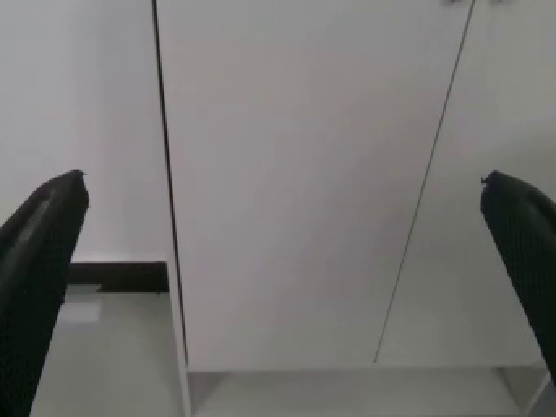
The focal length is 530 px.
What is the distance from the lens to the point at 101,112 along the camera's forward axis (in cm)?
55.9

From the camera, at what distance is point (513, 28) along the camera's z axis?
0.336m

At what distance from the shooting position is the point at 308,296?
0.477 metres

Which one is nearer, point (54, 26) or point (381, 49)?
point (381, 49)

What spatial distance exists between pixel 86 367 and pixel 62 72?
12.93 inches

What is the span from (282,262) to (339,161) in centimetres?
10.8

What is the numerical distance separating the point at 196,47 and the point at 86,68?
25.1 centimetres

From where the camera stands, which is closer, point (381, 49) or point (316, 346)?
point (381, 49)

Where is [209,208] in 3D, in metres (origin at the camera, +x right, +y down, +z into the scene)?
(-0.054, 0.000, 0.410)

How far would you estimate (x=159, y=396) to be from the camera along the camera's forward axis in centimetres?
57.3

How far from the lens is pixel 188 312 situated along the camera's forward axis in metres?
0.482

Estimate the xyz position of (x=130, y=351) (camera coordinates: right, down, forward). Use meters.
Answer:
(-0.174, 0.168, 0.610)

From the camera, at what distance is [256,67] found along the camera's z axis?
338 millimetres

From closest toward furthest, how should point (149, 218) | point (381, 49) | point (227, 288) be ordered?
point (381, 49)
point (227, 288)
point (149, 218)

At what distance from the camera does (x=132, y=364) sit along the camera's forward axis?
1.963ft

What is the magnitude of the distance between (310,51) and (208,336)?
0.295 metres

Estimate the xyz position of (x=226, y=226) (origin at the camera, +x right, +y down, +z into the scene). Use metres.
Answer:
(-0.042, 0.014, 0.421)

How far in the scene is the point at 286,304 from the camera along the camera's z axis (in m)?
0.483

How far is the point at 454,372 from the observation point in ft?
2.020

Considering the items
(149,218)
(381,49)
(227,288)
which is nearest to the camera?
(381,49)

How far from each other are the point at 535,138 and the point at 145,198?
0.428m

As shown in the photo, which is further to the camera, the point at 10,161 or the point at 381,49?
the point at 10,161
